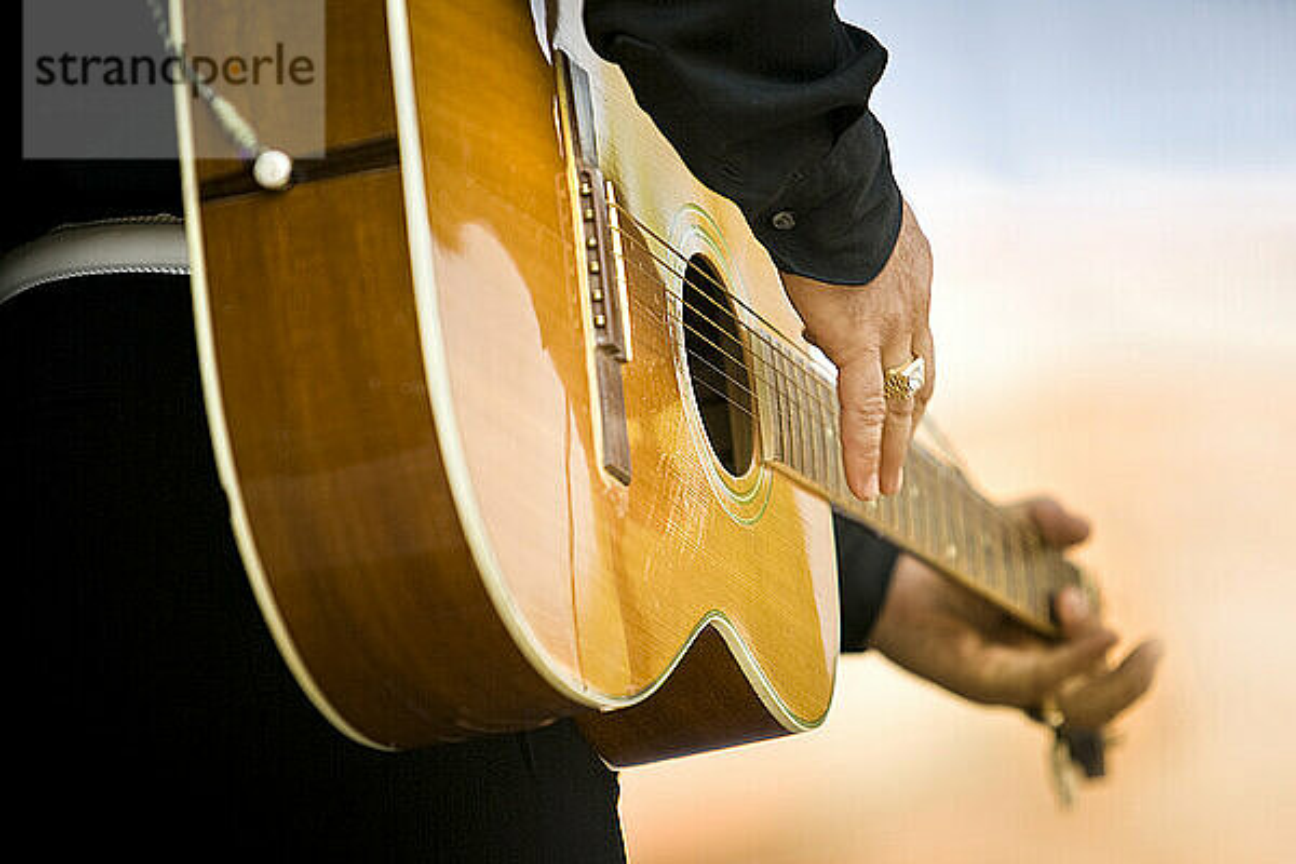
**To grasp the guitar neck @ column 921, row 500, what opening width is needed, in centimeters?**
5.1

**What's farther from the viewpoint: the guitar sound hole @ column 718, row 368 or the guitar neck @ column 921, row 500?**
guitar neck

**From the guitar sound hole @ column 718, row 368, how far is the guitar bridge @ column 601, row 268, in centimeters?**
15.0

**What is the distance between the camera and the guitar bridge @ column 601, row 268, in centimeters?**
80.9

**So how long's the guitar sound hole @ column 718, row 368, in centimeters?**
9.8

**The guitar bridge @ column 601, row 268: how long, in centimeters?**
15.8

